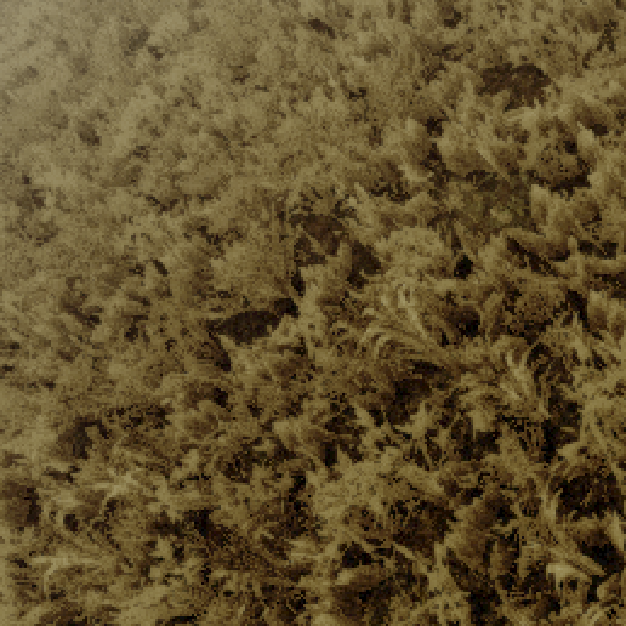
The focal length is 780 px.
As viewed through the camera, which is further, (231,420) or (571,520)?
(231,420)

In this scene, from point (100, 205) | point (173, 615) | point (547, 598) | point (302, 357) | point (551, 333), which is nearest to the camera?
point (547, 598)

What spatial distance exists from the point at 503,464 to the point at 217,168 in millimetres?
3188

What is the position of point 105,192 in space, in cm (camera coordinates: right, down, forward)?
(-172, -104, 655)

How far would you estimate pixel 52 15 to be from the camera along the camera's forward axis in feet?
27.7

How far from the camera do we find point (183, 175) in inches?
245

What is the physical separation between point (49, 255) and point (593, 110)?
4.36 metres

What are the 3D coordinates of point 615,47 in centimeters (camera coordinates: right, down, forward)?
(187, -163, 444)

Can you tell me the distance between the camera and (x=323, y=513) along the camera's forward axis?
3723 mm

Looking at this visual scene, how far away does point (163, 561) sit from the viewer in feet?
16.3

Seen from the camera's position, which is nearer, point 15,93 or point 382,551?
point 382,551

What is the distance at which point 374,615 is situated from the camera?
4.18 meters

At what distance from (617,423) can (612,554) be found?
1.83ft

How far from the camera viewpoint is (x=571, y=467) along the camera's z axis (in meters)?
3.58

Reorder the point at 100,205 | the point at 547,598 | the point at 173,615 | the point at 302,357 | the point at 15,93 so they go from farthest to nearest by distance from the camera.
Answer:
the point at 15,93, the point at 100,205, the point at 302,357, the point at 173,615, the point at 547,598

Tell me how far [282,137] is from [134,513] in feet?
7.69

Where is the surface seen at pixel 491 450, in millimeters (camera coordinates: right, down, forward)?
(917, 650, 4156)

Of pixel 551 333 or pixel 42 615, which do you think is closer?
pixel 551 333

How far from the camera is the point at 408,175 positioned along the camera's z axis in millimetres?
4786

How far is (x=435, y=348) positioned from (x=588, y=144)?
57.3 inches

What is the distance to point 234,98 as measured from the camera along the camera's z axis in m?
6.23

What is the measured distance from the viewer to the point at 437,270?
171 inches

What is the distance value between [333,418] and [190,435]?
879 millimetres
